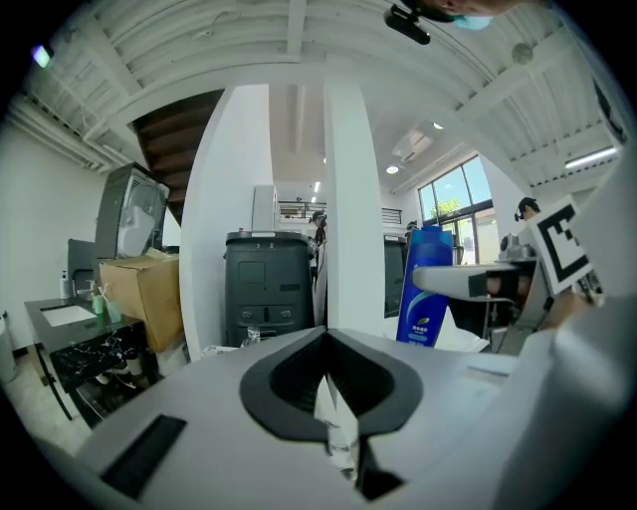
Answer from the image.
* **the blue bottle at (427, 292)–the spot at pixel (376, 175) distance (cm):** 67
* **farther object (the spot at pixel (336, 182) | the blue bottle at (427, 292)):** spot at pixel (336, 182)
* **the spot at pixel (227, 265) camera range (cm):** 83
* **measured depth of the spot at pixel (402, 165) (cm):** 516
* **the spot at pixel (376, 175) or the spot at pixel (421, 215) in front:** spot at pixel (376, 175)
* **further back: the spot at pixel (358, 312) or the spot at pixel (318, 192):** spot at pixel (318, 192)
